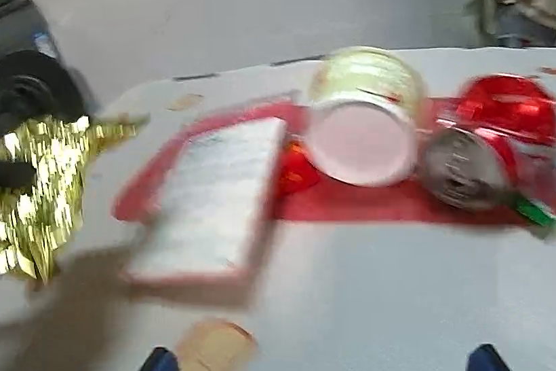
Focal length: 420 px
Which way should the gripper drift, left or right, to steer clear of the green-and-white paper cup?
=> Left
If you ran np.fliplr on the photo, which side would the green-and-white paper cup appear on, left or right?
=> Left
